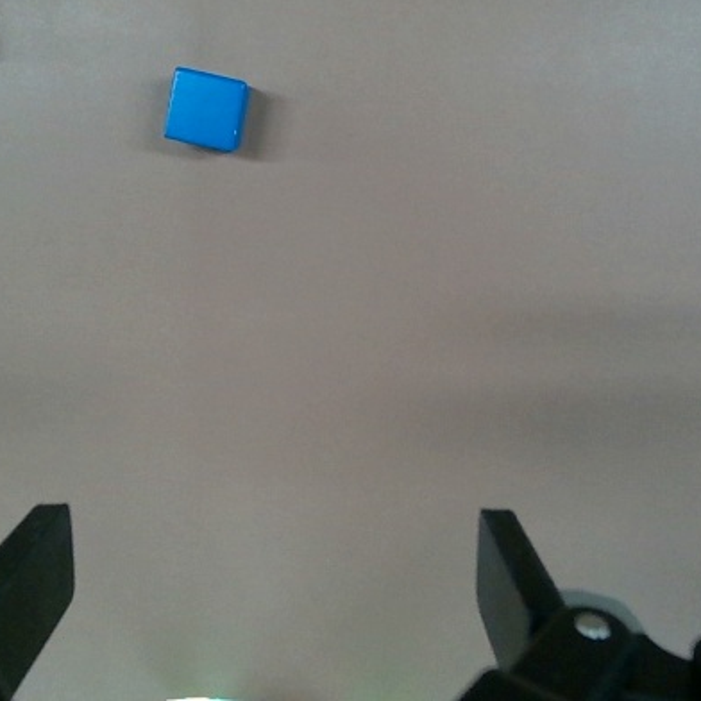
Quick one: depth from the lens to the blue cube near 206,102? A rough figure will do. 48 centimetres
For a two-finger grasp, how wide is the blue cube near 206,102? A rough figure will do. 5 centimetres
